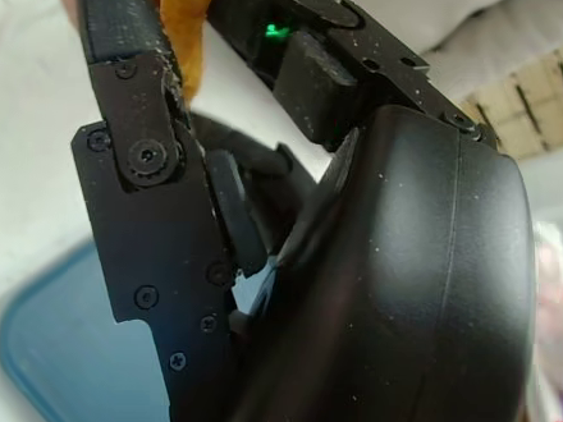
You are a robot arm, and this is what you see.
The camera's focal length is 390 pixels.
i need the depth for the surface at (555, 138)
2857 millimetres.
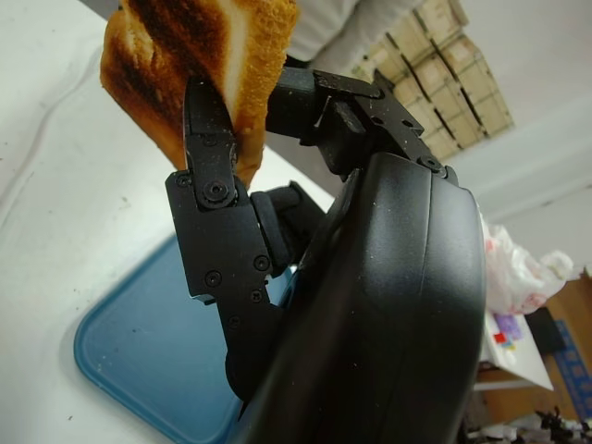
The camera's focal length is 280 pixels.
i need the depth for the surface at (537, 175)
2929 millimetres.
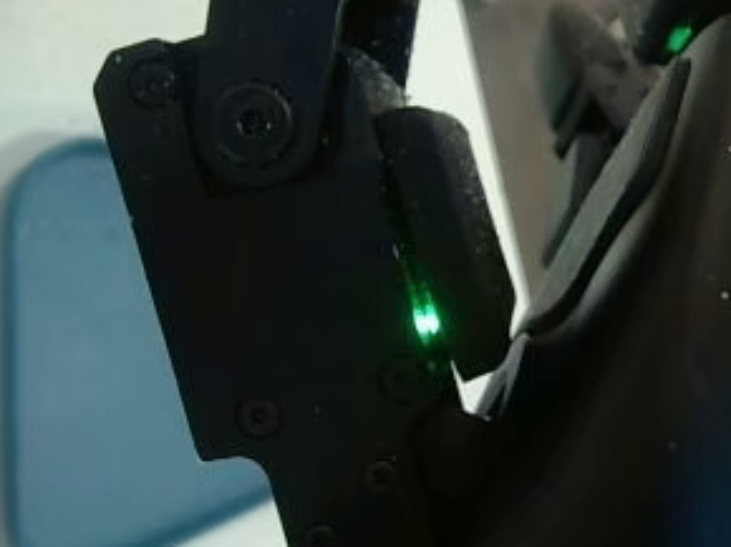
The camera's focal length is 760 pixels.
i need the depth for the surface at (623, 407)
62 millimetres.
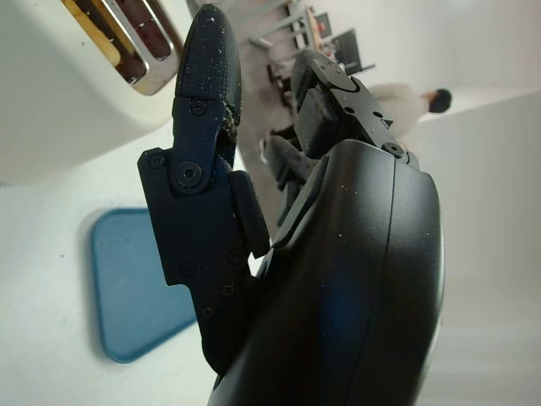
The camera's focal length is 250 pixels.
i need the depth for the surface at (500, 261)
2564 millimetres.
